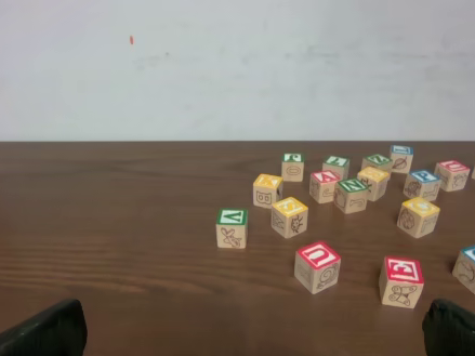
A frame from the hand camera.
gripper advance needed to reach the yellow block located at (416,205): 27.1 cm
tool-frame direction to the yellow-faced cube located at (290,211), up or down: down
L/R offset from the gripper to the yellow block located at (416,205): 18.1 cm to the right
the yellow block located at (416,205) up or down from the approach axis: down
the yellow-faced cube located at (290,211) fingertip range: 28.7 cm
